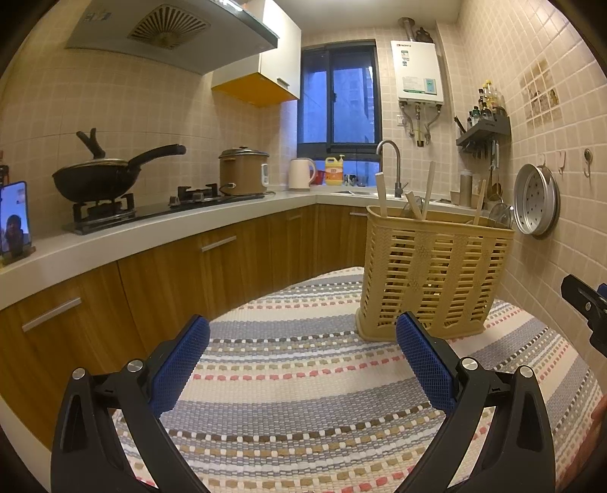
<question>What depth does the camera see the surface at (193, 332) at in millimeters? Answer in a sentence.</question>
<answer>The depth is 90 mm.</answer>
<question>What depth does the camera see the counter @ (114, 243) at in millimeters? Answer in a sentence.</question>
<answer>The depth is 320 mm.</answer>
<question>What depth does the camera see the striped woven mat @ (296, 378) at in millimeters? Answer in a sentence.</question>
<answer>The depth is 204 mm.</answer>
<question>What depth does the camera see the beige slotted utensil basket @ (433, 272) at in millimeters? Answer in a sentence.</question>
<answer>The depth is 218 mm.</answer>
